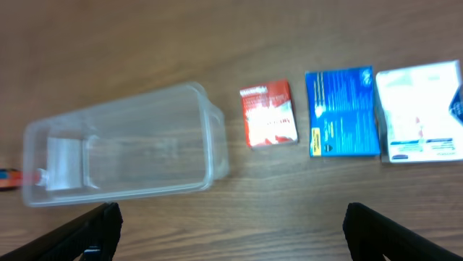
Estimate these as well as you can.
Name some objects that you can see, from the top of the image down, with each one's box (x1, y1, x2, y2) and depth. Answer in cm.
1. white box: [376, 61, 463, 163], 26.4 cm
2. blue box: [305, 67, 381, 157], 29.7 cm
3. red and white box: [240, 79, 297, 148], 32.7 cm
4. clear plastic container: [22, 83, 229, 207], 40.3 cm

